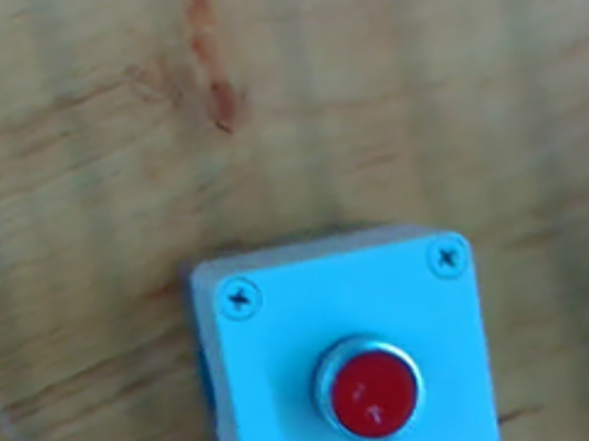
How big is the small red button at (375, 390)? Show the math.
Physical size ≈ 2.3 cm
Edges: (355, 431), (393, 355)
Apparent size = √((393 - 355)² + (431 - 355)²) = 85 px
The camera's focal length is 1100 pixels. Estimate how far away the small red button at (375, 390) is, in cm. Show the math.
Distance = focal length × physical size / apparent size = 1100 × 2.3 / 85 = 29.8 cm
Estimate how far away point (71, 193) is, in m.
0.378
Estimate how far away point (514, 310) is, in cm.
40.1
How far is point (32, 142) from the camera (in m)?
0.374
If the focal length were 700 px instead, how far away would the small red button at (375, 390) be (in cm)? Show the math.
Distance = focal length × physical size / apparent size = 700 × 2.3 / 85 = 18.9 cm
